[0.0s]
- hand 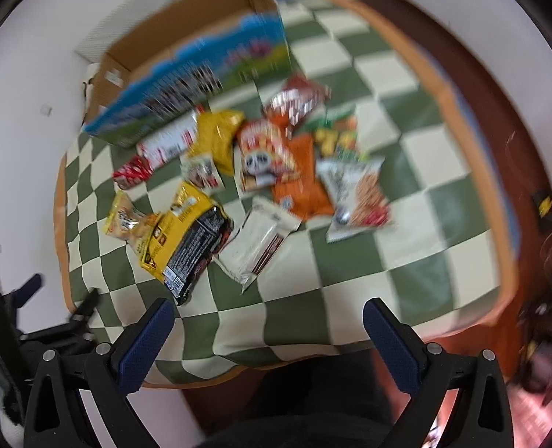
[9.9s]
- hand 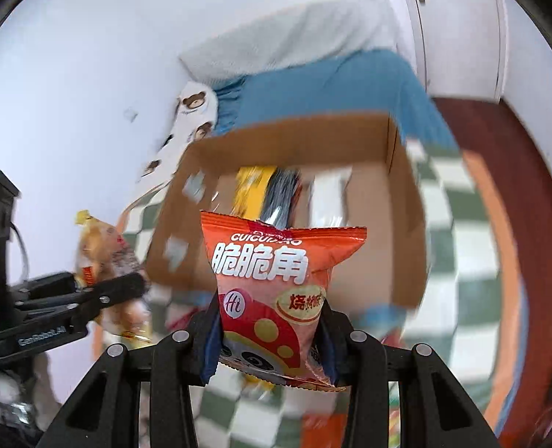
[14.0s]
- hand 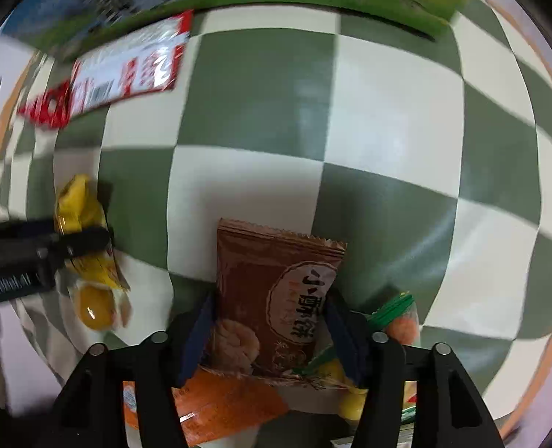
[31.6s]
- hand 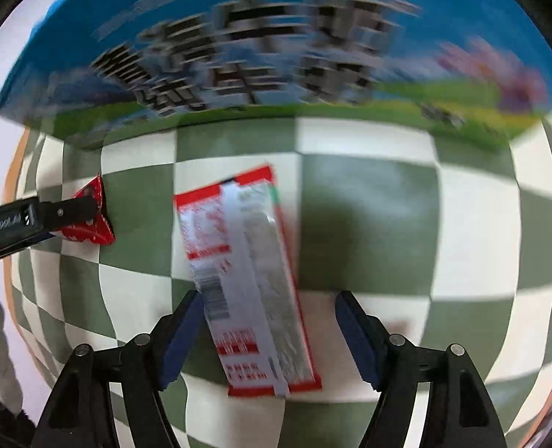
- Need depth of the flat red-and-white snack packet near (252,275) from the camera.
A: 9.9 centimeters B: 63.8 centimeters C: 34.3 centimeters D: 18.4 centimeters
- A: 9.9 centimeters
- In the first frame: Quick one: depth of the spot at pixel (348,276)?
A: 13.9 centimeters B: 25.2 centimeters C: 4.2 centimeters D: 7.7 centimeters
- B: 25.2 centimeters
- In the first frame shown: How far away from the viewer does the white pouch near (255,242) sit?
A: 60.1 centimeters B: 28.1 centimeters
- B: 28.1 centimeters
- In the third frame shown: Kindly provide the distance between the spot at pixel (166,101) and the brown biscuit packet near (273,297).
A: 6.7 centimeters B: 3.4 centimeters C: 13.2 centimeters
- C: 13.2 centimeters
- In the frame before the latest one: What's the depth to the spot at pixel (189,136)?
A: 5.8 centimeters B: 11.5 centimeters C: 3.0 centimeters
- B: 11.5 centimeters
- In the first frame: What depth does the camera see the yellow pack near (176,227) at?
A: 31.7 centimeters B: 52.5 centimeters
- A: 31.7 centimeters
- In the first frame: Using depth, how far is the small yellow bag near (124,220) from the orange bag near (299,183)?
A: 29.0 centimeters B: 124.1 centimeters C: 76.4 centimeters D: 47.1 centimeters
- A: 29.0 centimeters
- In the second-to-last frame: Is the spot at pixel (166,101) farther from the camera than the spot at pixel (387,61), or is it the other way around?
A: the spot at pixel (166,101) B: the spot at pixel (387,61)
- A: the spot at pixel (166,101)
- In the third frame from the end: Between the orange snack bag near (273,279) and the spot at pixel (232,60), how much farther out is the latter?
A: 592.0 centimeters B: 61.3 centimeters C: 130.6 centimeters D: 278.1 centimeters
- C: 130.6 centimeters
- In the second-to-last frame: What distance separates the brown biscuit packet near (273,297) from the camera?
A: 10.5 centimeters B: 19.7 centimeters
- A: 10.5 centimeters
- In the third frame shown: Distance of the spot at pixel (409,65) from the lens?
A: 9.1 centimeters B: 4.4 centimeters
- A: 9.1 centimeters
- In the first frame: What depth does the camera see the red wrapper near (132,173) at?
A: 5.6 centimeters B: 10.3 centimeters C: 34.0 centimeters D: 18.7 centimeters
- C: 34.0 centimeters
